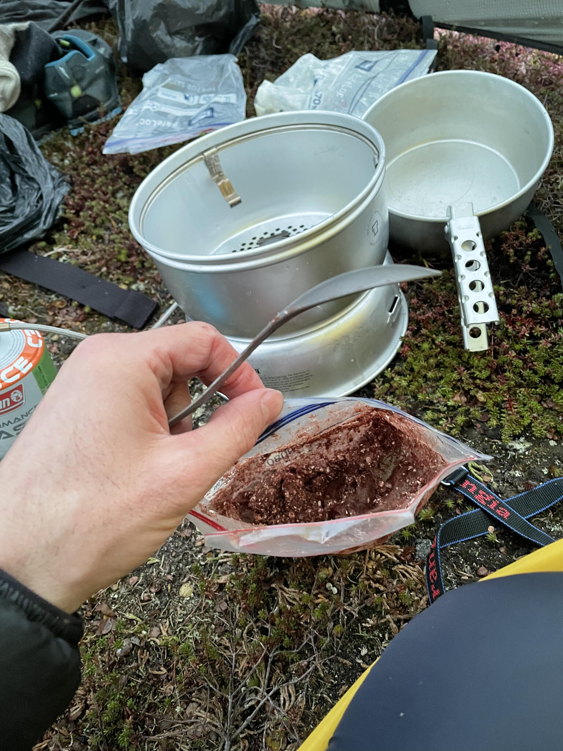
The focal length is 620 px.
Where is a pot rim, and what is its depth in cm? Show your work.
Location: (241, 135)
Edge pixels: (128, 216), (383, 146)
Span in the image = sqrt((383 - 128)^2 + (216 - 146)^2) = 264 px
Physical span: about 19.5 cm
Depth = focal length * physical span / span in the image = 620 * 19.5 / 264 = 45.8 cm
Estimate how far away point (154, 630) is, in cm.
42.6
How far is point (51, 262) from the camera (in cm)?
67.0
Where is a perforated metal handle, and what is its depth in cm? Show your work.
Location: (471, 275)
Edge pixels: (462, 207), (481, 349)
Span in the image = sqrt((481 - 462)^2 + (349 - 207)^2) = 143 px
Physical span: about 11.0 cm
Depth = focal length * physical span / span in the image = 620 * 11.0 / 143 = 47.7 cm
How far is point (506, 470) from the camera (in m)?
0.453
